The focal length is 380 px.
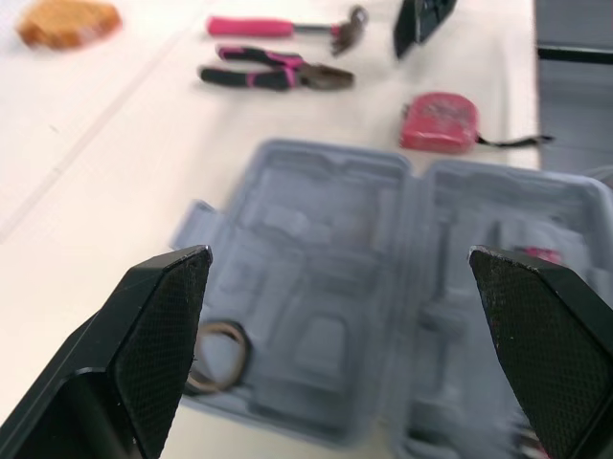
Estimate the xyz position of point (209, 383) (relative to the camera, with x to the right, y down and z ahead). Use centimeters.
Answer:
(-5.3, 8.5, 20.2)

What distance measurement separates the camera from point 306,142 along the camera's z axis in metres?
0.294

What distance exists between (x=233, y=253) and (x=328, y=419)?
118 millimetres

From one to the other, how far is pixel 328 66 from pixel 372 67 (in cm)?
4.8

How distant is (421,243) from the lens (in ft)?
0.764

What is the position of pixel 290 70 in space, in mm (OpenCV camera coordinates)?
(-15, -149, 355)

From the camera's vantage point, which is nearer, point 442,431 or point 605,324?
point 605,324

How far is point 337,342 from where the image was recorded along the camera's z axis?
213 millimetres

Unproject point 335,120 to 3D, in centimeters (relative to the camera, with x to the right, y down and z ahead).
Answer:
(2.6, -9.7, 33.7)

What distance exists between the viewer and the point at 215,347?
216mm

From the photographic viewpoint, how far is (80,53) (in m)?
0.468

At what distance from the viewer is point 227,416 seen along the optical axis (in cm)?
18.7

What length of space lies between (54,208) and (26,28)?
29.6 cm

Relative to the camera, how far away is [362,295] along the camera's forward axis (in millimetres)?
232

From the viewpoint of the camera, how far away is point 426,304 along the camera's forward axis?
0.217 m

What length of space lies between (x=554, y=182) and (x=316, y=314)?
183 millimetres

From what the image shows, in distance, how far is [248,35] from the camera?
421 mm

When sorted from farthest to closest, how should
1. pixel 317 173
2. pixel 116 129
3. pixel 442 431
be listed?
pixel 116 129, pixel 317 173, pixel 442 431

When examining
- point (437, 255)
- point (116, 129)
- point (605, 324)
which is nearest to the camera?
point (605, 324)

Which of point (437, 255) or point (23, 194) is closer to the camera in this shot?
point (437, 255)

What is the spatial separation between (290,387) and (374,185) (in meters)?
0.155

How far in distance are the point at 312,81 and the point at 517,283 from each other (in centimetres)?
31.4

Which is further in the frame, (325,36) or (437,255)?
(325,36)
